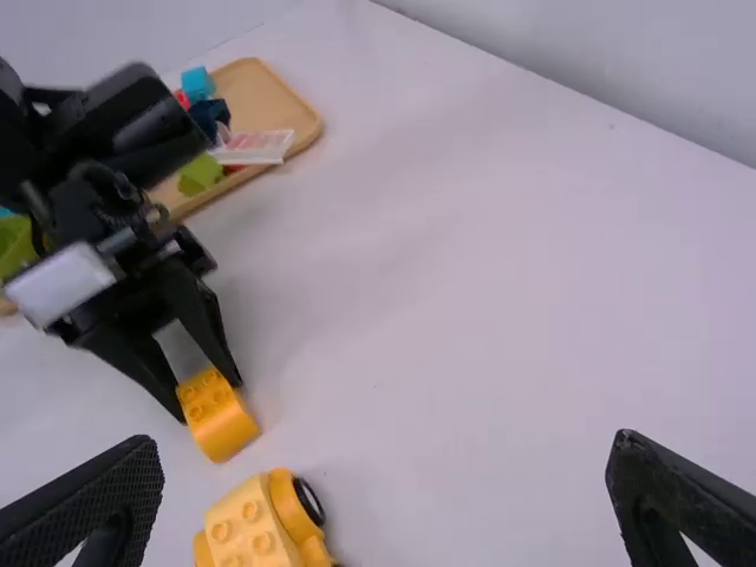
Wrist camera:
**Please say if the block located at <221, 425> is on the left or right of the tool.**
left

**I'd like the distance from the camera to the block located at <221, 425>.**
27.3 cm

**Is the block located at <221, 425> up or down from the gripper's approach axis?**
down

